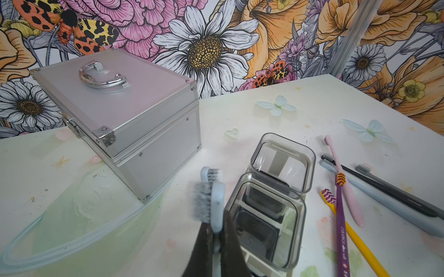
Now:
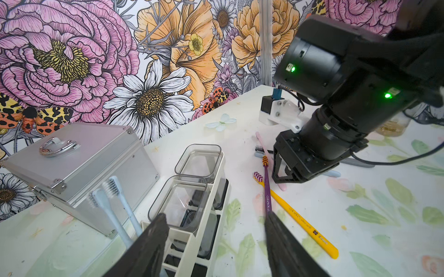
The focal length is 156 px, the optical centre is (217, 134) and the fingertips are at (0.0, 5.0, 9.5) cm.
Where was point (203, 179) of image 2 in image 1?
[293, 193]
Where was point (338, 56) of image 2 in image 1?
out of view
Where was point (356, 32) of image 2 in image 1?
out of view
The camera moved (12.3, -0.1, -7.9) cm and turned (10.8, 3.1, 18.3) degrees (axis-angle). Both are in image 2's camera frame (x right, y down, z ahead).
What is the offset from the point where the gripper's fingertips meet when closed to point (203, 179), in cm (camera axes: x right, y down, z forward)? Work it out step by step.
Match in image 1: (293, 193)
Lens distortion: small
Without the rotation = (293, 193) rotated by (-10.8, -3.1, -18.3) degrees = (308, 199)
Parallax in x = 308 - 203 = 105 px
Pixels from centre = 308 - 217 = 91 px
Depth = (focal length * move right - pixels from centre * move ahead) / parallax = (156 * 12.3 - 91 * (-7.9)) / 105 = (1918.8 - (-718.9)) / 105 = 2637.7 / 105 = 25.1 cm
Right of the camera: about -2.2 cm
Down from the camera: about 6.9 cm
From the fingertips = (right, down, depth) - fingertips = (-2.2, 6.9, 25.1) - (0.0, 5.0, 9.5) = (-2.2, 1.9, 15.6) cm
Would closing now pinch that exact spot? no
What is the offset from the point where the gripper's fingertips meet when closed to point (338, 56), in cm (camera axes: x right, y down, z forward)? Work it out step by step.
Match in image 1: out of view, so can't triangulate
Depth by eye: about 14.8 cm
Right of the camera: about 11.6 cm
Down from the camera: about -6.9 cm
From the fingertips = (right, down, depth) - fingertips = (11.6, -6.9, 14.8) - (0.0, 5.0, 9.5) = (11.6, -11.9, 5.3) cm
Would closing now pinch that exact spot? no
